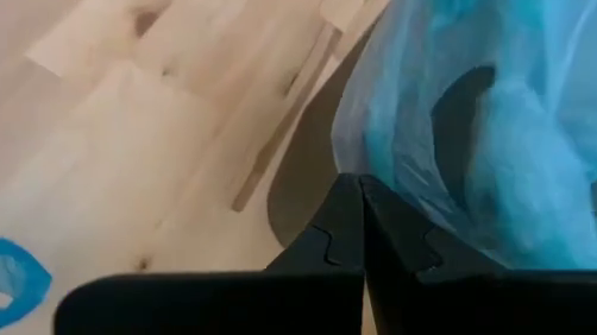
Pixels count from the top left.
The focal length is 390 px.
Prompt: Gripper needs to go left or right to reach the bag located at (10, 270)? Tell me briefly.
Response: left

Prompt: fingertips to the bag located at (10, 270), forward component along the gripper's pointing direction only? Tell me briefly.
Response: The bag located at (10, 270): 54 mm.

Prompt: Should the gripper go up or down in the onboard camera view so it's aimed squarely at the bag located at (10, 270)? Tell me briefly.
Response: Looks like down.

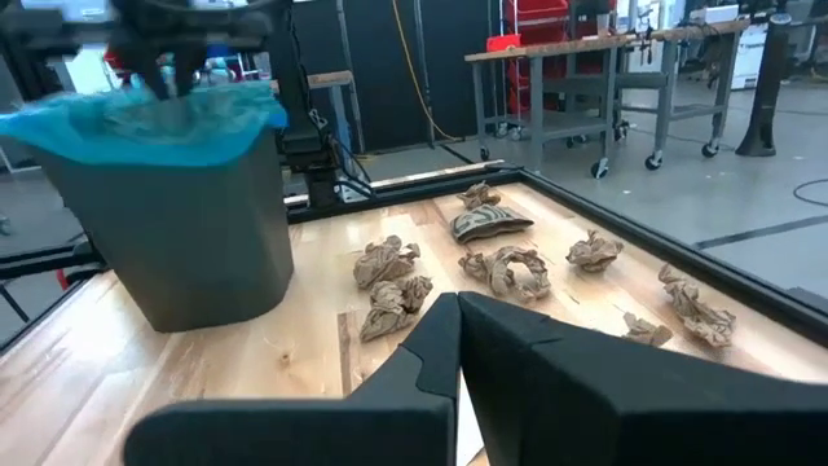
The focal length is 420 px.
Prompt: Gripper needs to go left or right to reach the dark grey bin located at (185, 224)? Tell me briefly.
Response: left

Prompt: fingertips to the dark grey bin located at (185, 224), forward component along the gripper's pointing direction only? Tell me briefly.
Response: The dark grey bin located at (185, 224): 250 mm.

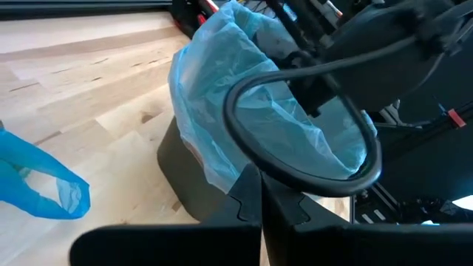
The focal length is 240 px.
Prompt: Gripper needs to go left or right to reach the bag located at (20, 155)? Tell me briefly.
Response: left

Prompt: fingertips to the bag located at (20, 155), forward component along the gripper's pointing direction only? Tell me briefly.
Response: The bag located at (20, 155): 76 mm.

